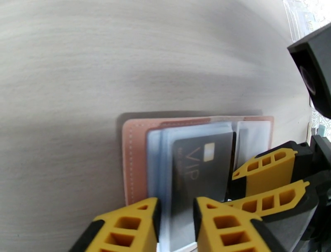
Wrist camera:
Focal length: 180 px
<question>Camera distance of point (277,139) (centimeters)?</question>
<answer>21.7 cm</answer>
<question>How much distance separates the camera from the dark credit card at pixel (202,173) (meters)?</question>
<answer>0.104 m</answer>
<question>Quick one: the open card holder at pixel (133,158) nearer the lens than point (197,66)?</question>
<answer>yes</answer>
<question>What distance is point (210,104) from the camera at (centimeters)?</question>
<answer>12.1 cm</answer>
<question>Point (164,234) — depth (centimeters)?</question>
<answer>9.6 cm</answer>
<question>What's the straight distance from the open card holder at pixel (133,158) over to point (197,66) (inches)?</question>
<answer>2.8 in</answer>
